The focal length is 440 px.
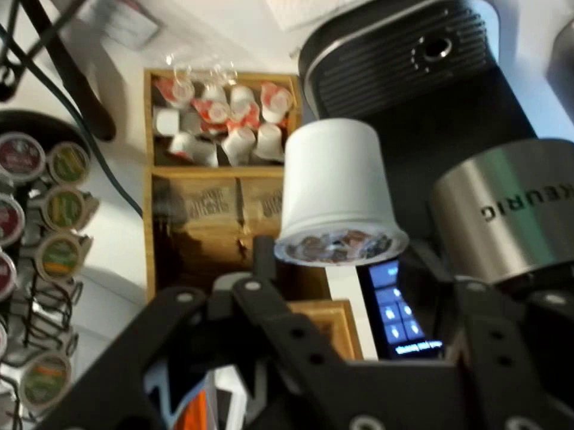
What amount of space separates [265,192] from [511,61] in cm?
34.3

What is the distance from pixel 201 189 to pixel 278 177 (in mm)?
76

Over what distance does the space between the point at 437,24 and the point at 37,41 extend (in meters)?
0.369

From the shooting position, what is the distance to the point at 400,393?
0.291 ft

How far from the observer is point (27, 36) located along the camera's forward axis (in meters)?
0.388

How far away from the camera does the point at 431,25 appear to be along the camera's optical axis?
428mm

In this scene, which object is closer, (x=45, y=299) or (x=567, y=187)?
(x=567, y=187)

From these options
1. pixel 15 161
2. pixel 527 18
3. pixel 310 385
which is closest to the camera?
pixel 310 385

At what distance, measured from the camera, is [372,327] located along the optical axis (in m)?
0.422

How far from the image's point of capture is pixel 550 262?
281 millimetres

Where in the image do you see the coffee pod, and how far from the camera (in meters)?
[339, 173], 0.162 meters

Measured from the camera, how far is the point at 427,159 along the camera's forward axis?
47.2cm

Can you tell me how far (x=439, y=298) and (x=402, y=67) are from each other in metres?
0.384

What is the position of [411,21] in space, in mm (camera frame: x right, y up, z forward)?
(116, 182, 422)

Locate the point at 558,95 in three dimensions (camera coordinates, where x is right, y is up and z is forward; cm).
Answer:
(32.7, 14.5, 55.5)

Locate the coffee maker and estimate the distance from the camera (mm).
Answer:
[528,206], 299 mm

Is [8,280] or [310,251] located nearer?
[310,251]

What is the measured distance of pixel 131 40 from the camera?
42.2 centimetres

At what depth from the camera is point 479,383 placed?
3.23 inches
